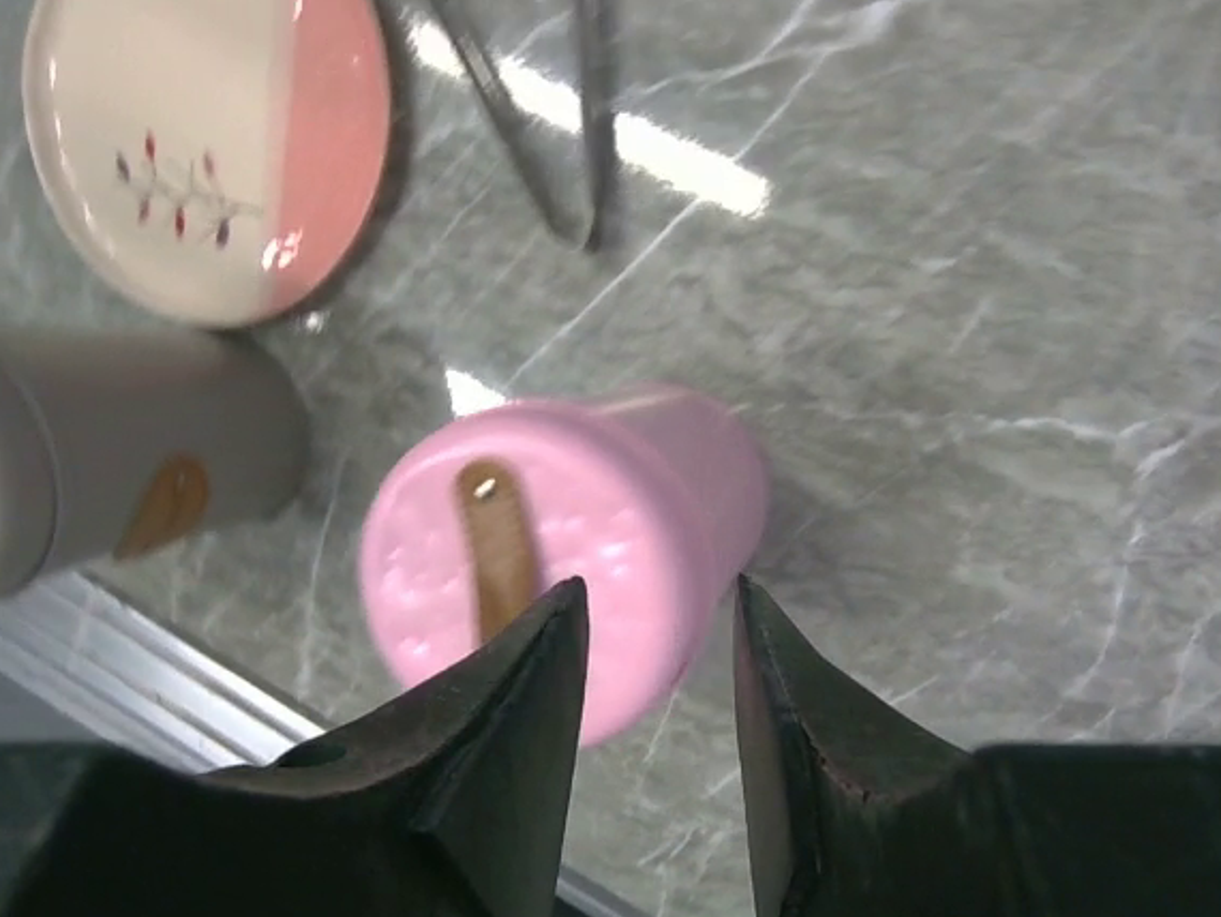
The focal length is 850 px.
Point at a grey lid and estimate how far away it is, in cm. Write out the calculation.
Location: (20, 478)
Opposite edges: (21, 391), (21, 588)
Size in the image = 588 - 391 = 197 px
Actual size ~ 7.4 cm
Distance from the camera = focal length * actual size / size in the image = 850 * 7.4 / 197 = 31.9 cm
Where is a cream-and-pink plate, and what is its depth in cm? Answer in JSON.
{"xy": [210, 118], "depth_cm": 41.3}
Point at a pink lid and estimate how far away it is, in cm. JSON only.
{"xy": [611, 515], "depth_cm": 23.5}
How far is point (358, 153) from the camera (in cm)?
39.6
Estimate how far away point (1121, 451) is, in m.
0.35
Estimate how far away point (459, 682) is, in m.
0.10
